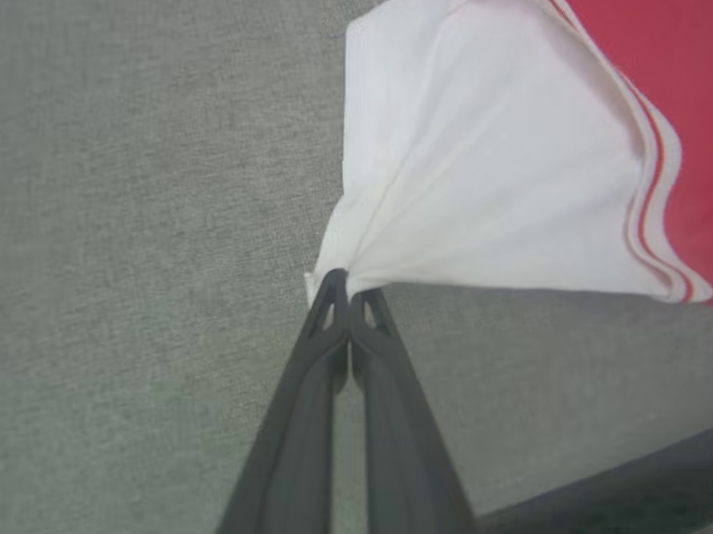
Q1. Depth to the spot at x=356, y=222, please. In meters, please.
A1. 0.134 m

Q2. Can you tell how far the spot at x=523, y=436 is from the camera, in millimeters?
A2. 127 mm

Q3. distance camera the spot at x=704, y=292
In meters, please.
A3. 0.132 m

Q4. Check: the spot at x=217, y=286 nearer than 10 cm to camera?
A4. nope

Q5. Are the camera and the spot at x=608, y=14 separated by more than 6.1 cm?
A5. yep

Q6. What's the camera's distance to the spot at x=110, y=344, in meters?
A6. 0.135 m

